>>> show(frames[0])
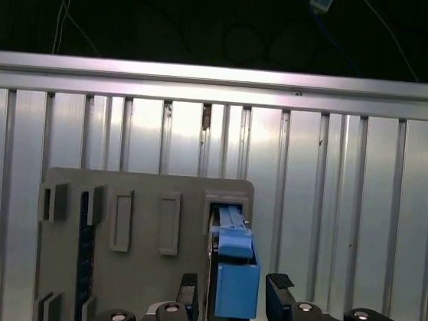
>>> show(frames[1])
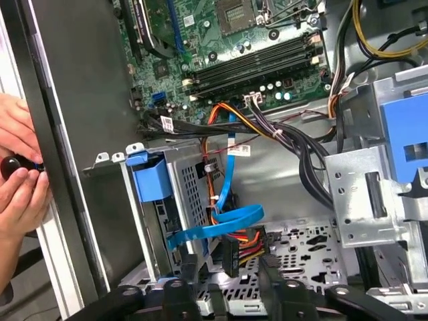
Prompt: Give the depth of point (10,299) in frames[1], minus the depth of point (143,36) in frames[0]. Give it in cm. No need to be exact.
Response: -50 cm

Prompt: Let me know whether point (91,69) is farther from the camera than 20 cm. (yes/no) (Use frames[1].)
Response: yes

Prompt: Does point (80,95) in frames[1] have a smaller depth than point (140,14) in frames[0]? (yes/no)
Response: yes

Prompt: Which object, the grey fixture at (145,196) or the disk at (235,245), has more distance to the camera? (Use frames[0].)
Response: the grey fixture

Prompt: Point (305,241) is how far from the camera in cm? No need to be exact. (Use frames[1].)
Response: 29 cm

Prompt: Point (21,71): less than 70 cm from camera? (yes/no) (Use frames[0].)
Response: yes

